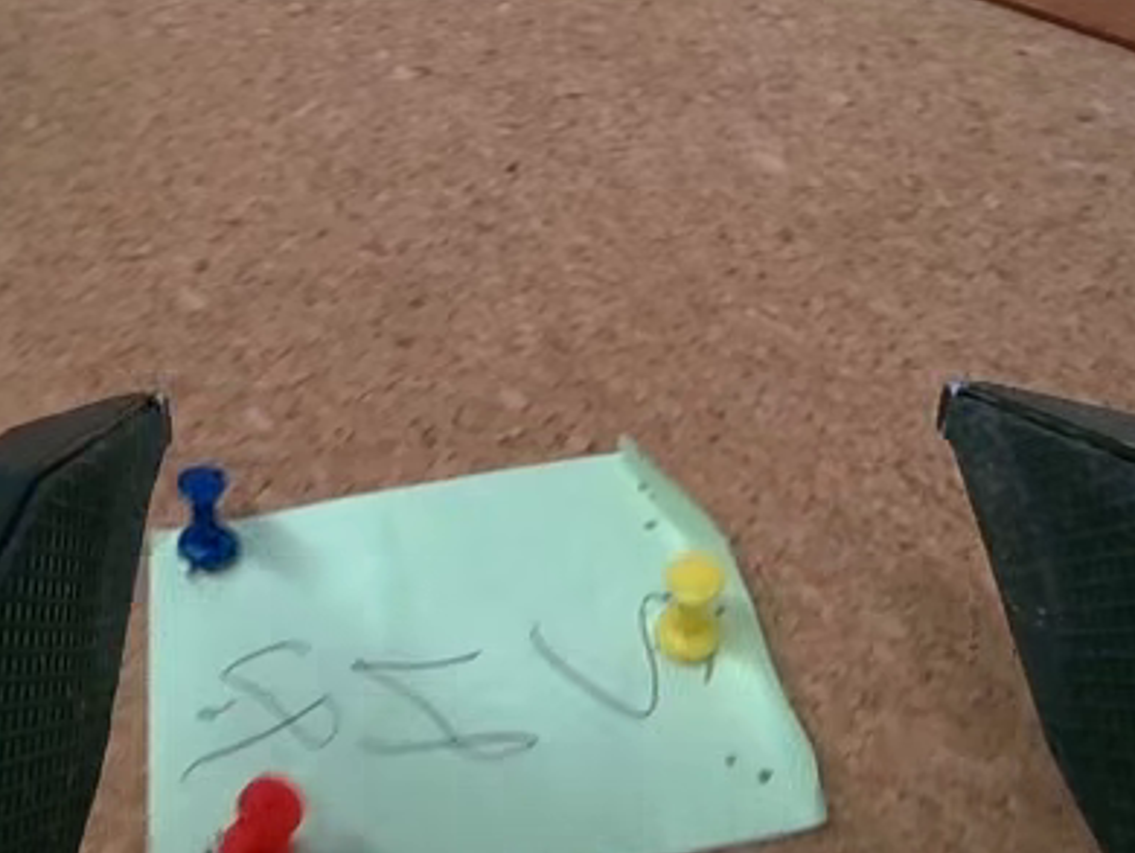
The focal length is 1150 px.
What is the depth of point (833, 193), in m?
0.182
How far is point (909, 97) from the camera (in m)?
0.196
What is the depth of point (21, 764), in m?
0.070
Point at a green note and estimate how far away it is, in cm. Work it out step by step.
Pixel: (458, 714)
Edge pixels: (150, 746), (760, 634)
Span in the image = √((760 - 150)² + (746 - 634)²) = 620 px
Actual span ≈ 7.3 cm
Distance from the camera = focal length × actual span / span in the image = 1150 × 7.3 / 620 = 13.5 cm
